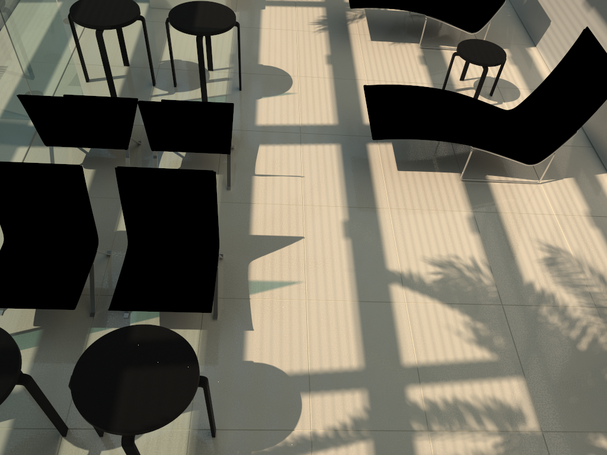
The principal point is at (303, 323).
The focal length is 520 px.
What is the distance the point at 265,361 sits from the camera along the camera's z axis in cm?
383

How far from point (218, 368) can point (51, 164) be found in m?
1.85

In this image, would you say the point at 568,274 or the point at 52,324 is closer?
the point at 52,324

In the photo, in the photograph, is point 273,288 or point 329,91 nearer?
point 273,288

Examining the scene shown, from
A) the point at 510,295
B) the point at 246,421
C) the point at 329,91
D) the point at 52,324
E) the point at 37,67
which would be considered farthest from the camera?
the point at 329,91

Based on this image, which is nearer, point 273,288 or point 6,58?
point 273,288

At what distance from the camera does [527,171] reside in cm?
541

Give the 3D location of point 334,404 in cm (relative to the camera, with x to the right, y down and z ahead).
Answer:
(22, 58, 367)

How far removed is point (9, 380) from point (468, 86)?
236 inches

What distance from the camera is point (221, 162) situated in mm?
5140

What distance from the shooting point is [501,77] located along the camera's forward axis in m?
6.49

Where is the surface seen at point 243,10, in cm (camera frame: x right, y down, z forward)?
(-82, -427, 705)

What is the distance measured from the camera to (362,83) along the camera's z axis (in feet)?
20.3

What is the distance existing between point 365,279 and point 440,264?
710 millimetres

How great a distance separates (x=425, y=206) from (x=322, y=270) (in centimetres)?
135

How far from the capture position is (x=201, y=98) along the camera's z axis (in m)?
5.60

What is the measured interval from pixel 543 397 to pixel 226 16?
473 centimetres

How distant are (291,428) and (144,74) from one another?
4667 mm

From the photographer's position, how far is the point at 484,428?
3.65 m

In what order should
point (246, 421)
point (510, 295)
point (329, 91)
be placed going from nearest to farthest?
point (246, 421) → point (510, 295) → point (329, 91)

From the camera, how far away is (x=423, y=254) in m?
4.60

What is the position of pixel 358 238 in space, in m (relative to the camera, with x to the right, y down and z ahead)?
(0.49, -0.77, 4.65)

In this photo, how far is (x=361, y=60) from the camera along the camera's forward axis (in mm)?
6506
